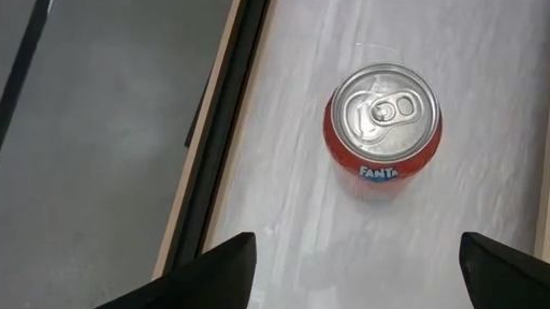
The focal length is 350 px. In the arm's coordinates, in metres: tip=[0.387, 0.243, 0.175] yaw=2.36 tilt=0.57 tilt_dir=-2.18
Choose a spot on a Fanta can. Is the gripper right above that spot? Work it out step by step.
Fanta can: pixel (384, 122)
Going straight down, the gripper lands at: (361, 255)
Error right in the picture ≈ 0.014 m
Error up in the picture ≈ 0.064 m
Picture right, in the arm's axes = (cos(yaw), sin(yaw)) = (cos(2.36), sin(2.36)) = (-0.710, 0.704)
Picture up, in the arm's axes = (-sin(yaw), cos(yaw)) = (-0.704, -0.710)
Move = error right × picture right + error up × picture up = 0.014 × (-0.710, 0.704) + 0.064 × (-0.704, -0.710) = (-0.055, -0.036) m
New position = tip + move = (0.387, 0.243) + (-0.055, -0.036) = (0.332, 0.207) m
Distance to move = √((-0.055)² + (-0.036)²) = 0.066 m
Lined up (within 0.02 m)? 0.066 ≥ 0.02, so no
